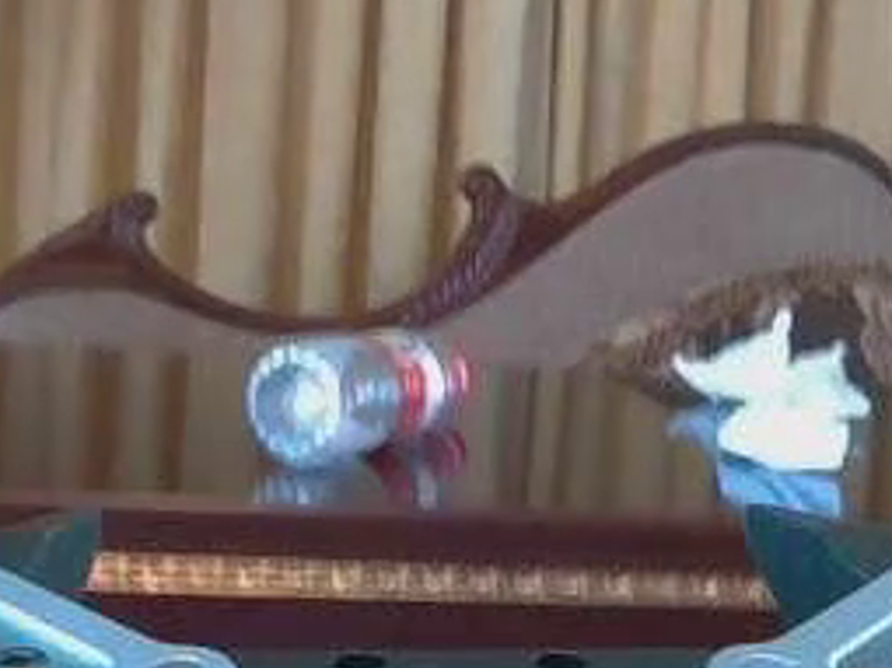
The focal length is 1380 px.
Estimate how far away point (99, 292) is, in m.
2.199
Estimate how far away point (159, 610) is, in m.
0.624
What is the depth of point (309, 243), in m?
2.823
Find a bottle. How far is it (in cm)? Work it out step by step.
Location: (327, 396)
Opposite edges: (352, 333), (362, 451)
Size in pixels = sqrt((362 - 352)^2 + (451 - 333)^2) = 118 px
Actual size: about 6.1 cm
Depth = focal length * actual size / size in pixels = 1380 * 6.1 / 118 = 71.3 cm
